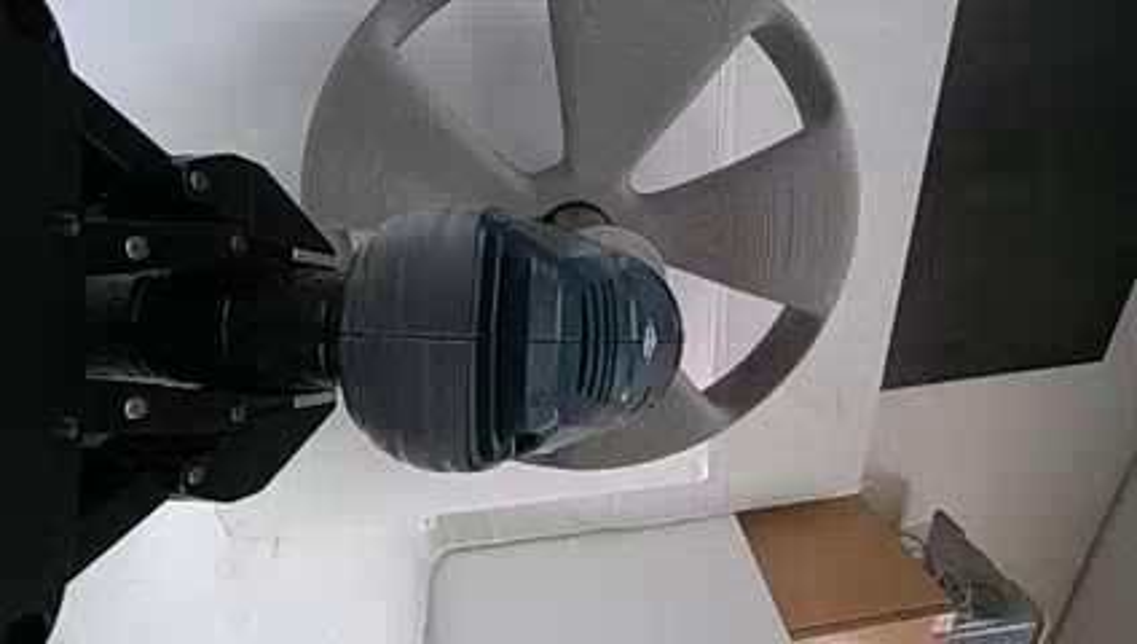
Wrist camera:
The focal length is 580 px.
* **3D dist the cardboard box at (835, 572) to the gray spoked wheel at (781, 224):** 118.7 cm
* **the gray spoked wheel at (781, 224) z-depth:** 28.4 cm
